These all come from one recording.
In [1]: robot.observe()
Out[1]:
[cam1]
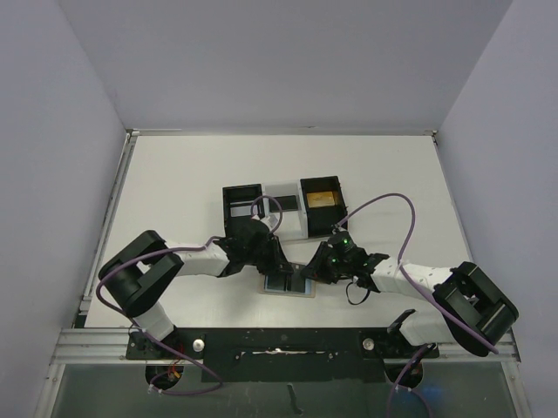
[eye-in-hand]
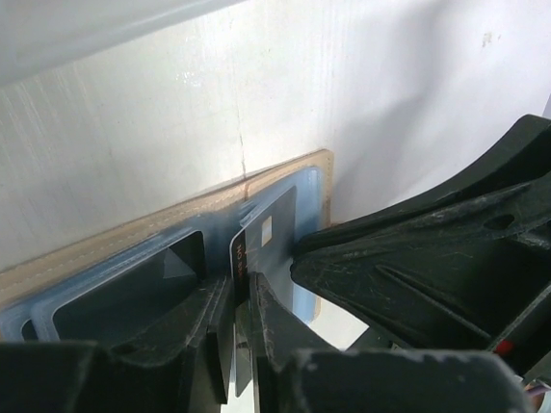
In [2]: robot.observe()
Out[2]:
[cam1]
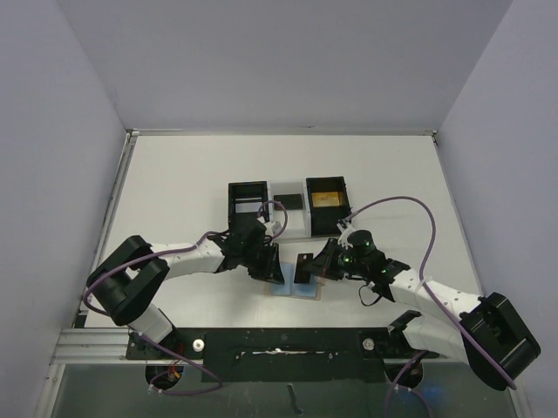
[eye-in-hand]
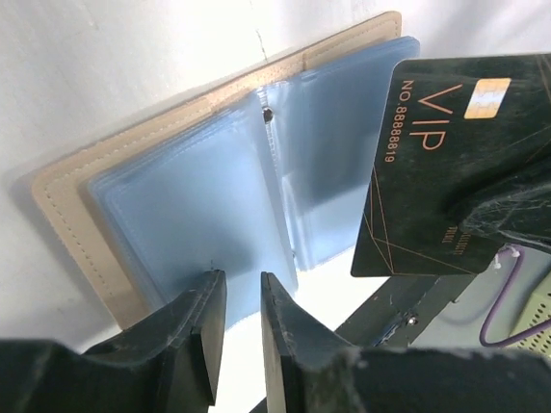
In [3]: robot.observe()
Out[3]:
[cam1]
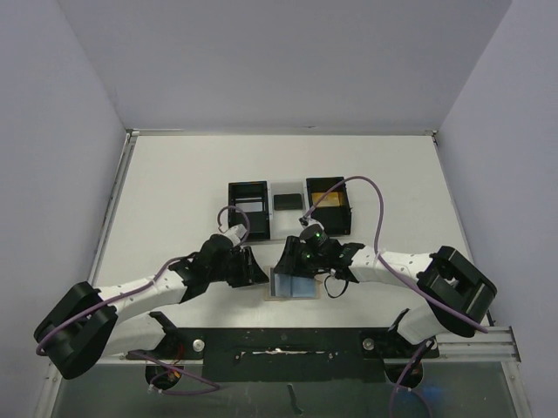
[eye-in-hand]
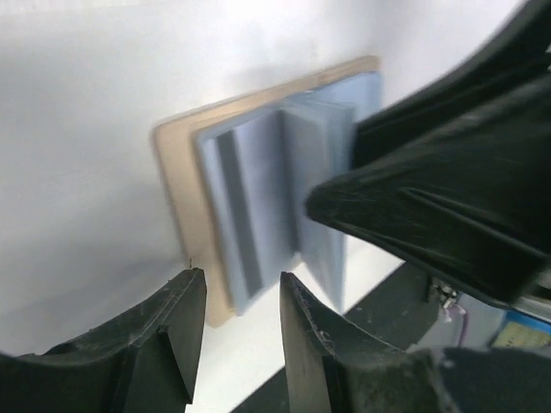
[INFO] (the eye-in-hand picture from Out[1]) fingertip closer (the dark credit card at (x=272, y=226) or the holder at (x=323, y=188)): dark credit card
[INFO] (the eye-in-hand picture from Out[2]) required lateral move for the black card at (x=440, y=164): right
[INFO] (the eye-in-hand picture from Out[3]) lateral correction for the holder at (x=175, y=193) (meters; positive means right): -0.03
